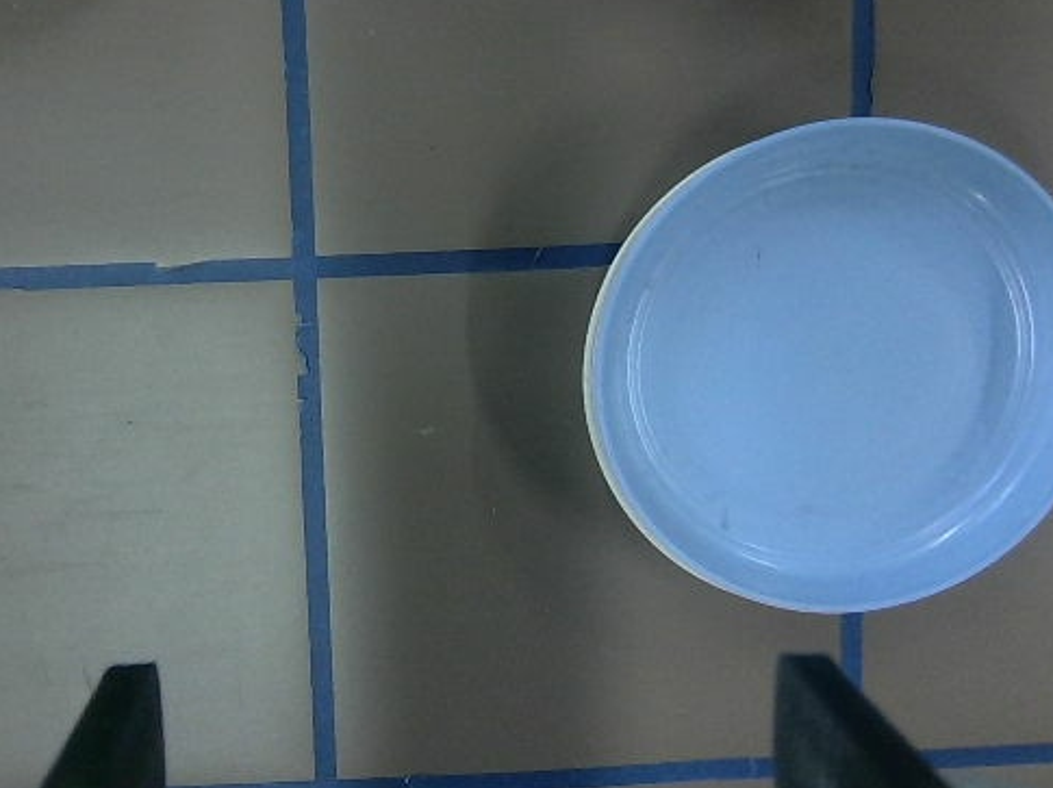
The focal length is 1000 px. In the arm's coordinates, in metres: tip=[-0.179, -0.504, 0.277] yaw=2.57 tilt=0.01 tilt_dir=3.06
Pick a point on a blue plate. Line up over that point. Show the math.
Blue plate: pixel (828, 348)
Going straight down, the gripper lands at: (406, 385)
Error right in the image ≈ 0.184 m
Error up in the image ≈ 0.015 m
Image right, in the arm's axes = (cos(yaw), sin(yaw)) = (cos(2.57), sin(2.57)) = (-0.841, 0.541)
Image up, in the arm's axes = (-sin(yaw), cos(yaw)) = (-0.541, -0.841)
Move = error right × image right + error up × image up = 0.184 × (-0.841, 0.541) + 0.015 × (-0.541, -0.841) = (-0.163, 0.087) m
Goal = tip + move = (-0.179, -0.504) + (-0.163, 0.087) = (-0.342, -0.417) m
Distance to move = √((-0.163)² + 0.087²) = 0.185 m
Already lined up (within 0.02 m)? 0.185 ≥ 0.02, so no
